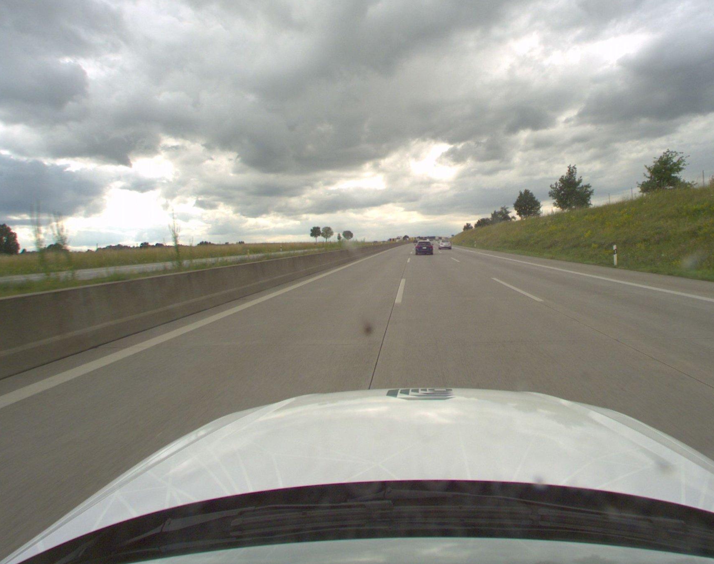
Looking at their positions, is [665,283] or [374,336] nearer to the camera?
[374,336]

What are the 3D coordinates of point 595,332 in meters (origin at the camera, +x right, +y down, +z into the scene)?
(3.76, 0.79, 5.94)

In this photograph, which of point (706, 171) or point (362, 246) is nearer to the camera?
point (706, 171)

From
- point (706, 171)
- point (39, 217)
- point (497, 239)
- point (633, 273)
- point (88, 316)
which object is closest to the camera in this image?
point (88, 316)

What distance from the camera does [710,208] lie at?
70.7 ft

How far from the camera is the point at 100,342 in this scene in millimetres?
6899

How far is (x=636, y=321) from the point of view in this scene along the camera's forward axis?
652 centimetres

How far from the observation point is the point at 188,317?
355 inches

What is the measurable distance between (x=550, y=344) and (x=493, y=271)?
498 inches

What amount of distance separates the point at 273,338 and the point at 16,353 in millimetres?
2979

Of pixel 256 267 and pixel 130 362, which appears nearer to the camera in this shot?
pixel 130 362

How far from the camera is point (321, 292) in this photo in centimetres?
1218

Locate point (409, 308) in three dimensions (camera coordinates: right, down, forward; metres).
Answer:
(1.21, 0.55, 8.89)

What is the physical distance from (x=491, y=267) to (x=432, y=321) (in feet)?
44.9

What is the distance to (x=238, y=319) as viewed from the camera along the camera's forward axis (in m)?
8.56

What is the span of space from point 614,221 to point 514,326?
34.0 meters

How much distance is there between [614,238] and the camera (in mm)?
27570

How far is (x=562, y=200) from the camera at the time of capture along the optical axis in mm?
62056

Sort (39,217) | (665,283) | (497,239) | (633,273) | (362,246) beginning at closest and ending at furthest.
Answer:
(39,217), (665,283), (633,273), (362,246), (497,239)

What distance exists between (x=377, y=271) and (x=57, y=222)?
508 inches

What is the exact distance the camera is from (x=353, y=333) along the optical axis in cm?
680

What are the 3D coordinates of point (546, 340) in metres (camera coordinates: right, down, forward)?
(2.82, 0.85, 5.74)

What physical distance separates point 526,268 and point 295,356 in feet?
52.0
